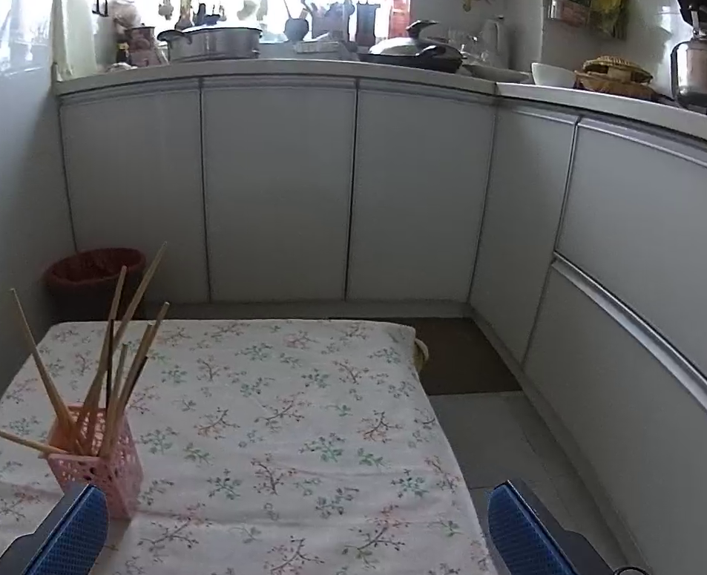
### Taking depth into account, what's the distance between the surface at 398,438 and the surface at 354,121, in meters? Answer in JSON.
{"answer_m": 0.884}

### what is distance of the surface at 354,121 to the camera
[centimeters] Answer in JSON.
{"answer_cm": 115.7}

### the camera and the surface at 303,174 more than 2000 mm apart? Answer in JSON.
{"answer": false}

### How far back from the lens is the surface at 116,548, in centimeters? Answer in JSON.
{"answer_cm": 34.2}

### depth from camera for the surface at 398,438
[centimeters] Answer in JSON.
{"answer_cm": 53.0}

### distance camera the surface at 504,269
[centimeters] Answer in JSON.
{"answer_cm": 122.1}

